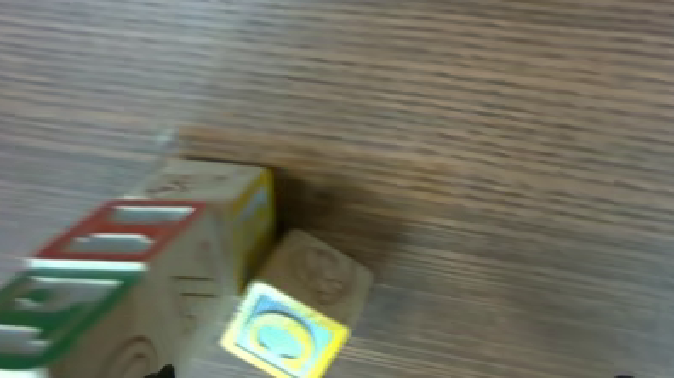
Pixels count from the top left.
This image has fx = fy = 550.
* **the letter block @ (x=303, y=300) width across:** 29mm
